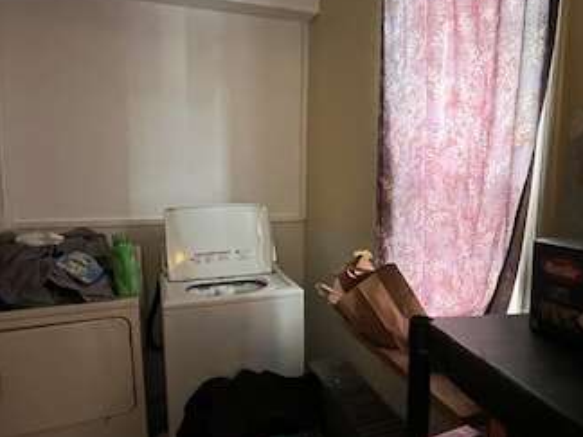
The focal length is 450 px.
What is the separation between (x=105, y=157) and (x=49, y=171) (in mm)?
287

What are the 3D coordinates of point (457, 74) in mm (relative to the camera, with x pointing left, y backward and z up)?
(-505, -1308, 429)

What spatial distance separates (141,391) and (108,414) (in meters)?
0.16

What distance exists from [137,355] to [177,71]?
161 cm

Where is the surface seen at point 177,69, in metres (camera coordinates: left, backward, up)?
(0.64, -2.74, 0.86)

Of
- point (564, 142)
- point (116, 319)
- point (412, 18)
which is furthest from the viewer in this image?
point (116, 319)

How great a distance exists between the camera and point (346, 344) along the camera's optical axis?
221 centimetres

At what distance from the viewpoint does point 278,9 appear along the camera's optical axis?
268cm

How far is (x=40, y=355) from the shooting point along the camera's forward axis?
1.93m

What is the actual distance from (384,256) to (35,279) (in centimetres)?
145

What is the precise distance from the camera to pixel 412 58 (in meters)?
1.56

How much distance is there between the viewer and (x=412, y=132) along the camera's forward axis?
5.16 feet

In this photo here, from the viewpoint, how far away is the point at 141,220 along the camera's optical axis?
277 centimetres

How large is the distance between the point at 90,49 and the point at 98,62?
71 mm

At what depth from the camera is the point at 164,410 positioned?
8.65 ft

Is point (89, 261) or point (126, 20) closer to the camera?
point (89, 261)

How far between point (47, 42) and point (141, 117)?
57cm

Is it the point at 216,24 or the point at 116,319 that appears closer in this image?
the point at 116,319

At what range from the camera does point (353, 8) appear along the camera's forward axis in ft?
7.20

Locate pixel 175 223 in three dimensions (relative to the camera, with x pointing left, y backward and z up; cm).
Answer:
(59, -246, -3)

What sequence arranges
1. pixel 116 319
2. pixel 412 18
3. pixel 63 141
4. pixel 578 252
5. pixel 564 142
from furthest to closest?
1. pixel 63 141
2. pixel 116 319
3. pixel 412 18
4. pixel 564 142
5. pixel 578 252

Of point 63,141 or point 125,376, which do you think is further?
point 63,141

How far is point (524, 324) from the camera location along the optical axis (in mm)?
729
